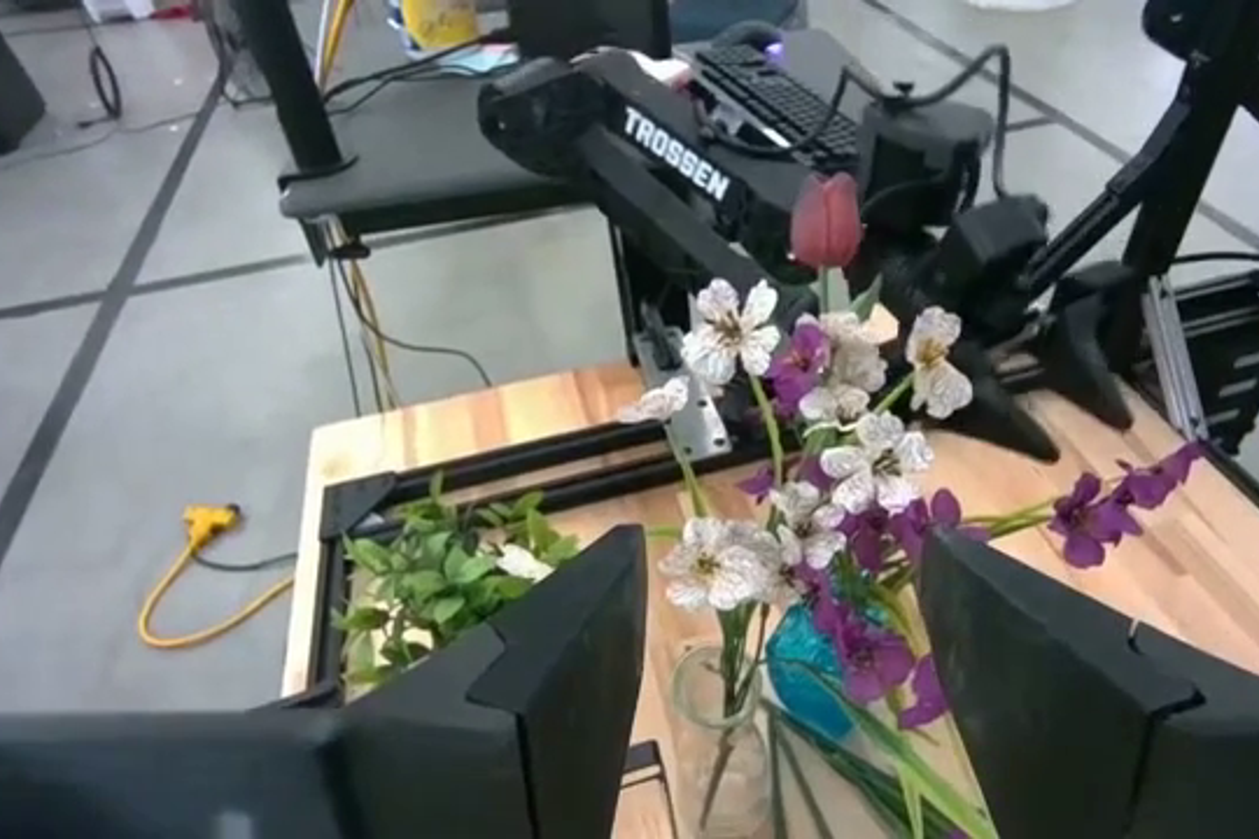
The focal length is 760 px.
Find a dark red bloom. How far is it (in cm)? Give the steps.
Location: (828, 208)
Edge pixels: (793, 220), (859, 220)
Span in pixels = 859 − 793 = 66 px
True span ≈ 4.1 cm
Distance = focal length × true span / span in pixels = 760 × 4.1 / 66 = 47.2 cm
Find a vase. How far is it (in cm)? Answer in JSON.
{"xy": [723, 805], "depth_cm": 47.1}
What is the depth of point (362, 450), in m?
0.711
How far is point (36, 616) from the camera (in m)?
1.651
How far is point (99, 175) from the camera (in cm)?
327.0
